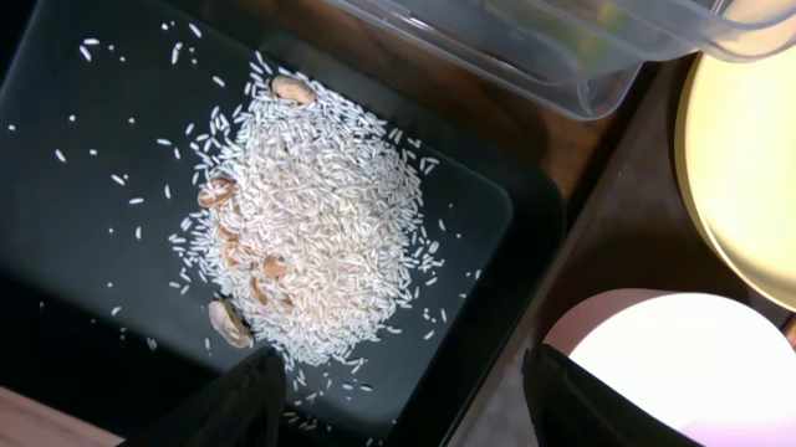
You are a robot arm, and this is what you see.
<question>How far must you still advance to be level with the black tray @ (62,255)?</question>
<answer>Close to 10.3 cm.</answer>
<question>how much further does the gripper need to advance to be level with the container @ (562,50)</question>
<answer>12.3 cm along the approach axis.</answer>
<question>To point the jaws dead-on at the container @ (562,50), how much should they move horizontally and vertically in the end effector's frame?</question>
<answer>The sideways and vertical offset from the gripper's axis to the container @ (562,50) is 7.2 cm to the right and 6.3 cm up.</answer>
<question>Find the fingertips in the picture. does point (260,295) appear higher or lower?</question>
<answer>In the picture, point (260,295) appears higher than the fingertips.</answer>
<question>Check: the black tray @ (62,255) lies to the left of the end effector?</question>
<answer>yes</answer>
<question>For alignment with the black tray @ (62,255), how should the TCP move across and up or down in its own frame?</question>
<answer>In the gripper's own frame, pointing the fingers straight at the black tray @ (62,255) calls for a shift of 17.0 cm to the left and 3.0 cm down.</answer>
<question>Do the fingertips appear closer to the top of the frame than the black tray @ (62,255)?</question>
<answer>No.</answer>
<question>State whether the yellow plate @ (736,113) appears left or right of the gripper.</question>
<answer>Right, that's it.</answer>
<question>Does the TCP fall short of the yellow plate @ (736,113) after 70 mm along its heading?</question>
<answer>yes</answer>
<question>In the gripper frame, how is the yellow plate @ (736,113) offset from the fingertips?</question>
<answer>Move 17.0 cm to the right, 3.4 cm up and 13.6 cm forward.</answer>
